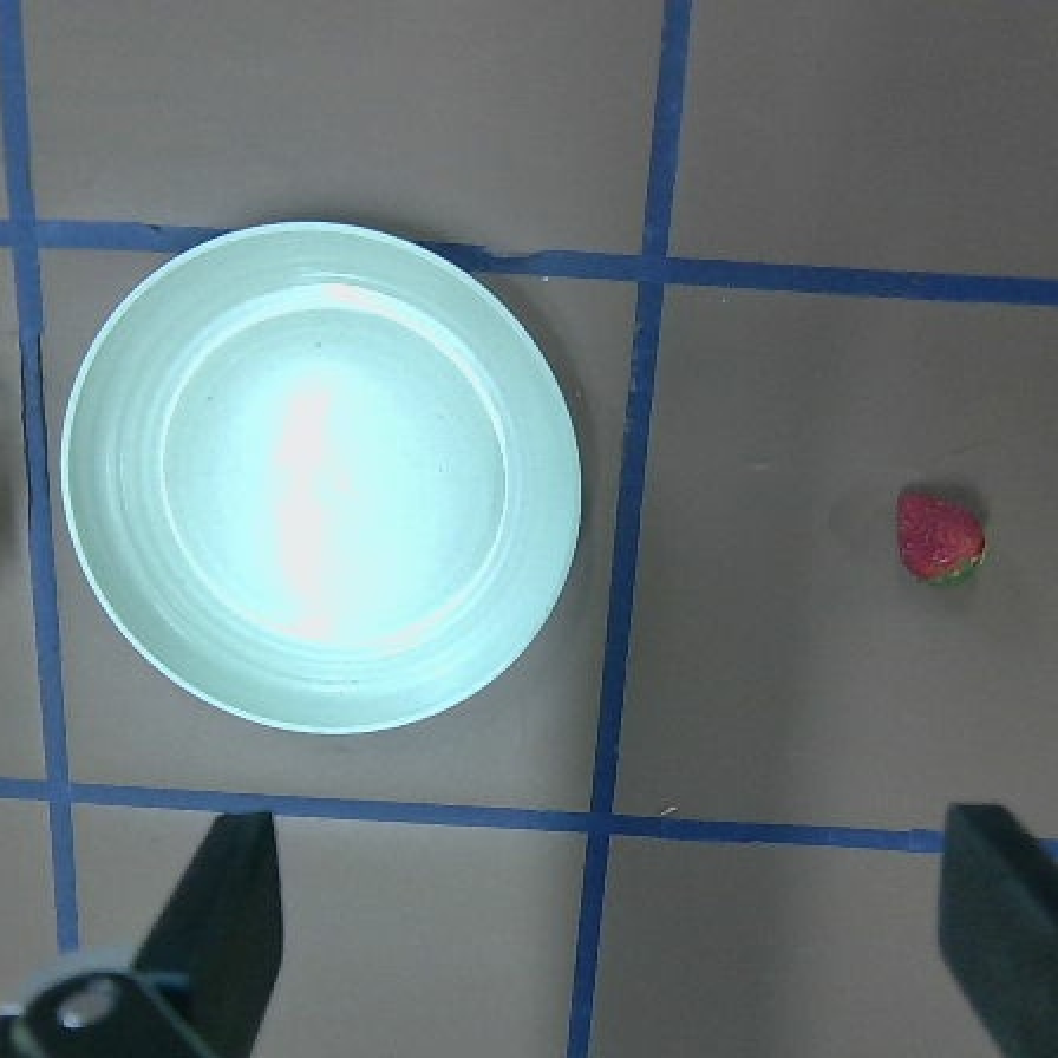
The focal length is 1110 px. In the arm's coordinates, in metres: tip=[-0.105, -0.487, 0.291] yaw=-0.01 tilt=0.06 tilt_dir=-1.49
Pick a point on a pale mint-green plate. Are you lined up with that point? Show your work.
Pale mint-green plate: at (324, 494)
Going straight down, the gripper lands at: (570, 476)
Offset right in the image ≈ -0.096 m
Offset up in the image ≈ -0.009 m
Image right, in the arm's axes = (cos(yaw), sin(yaw)) = (cos(-0.01), sin(-0.01)) = (1.000, -0.010)
Image up, in the arm's axes = (-sin(yaw), cos(yaw)) = (0.010, 1.000)
Move = offset right × image right + offset up × image up = -0.096 × (1.000, -0.010) + (-0.009) × (0.010, 1.000) = (-0.096, -0.008) m
New position = tip + move = (-0.105, -0.487) + (-0.096, -0.008) = (-0.201, -0.495) m
Length of the move = √((-0.096)² + (-0.008)²) = 0.096 m
Lined up (within 0.02 m)? 0.096 ≥ 0.02, so no
